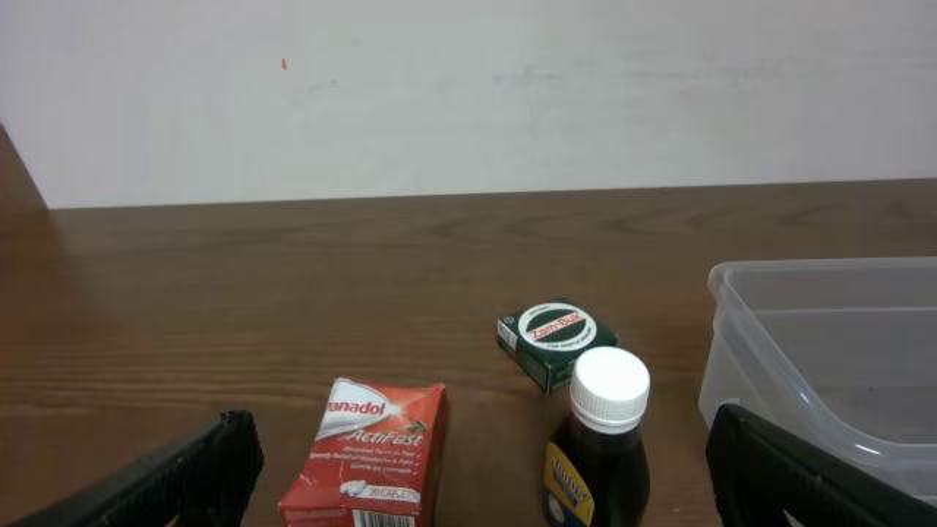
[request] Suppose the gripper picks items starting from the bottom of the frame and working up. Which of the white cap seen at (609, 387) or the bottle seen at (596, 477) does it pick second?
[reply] The white cap
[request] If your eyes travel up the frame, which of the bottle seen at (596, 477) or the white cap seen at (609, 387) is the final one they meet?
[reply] The white cap
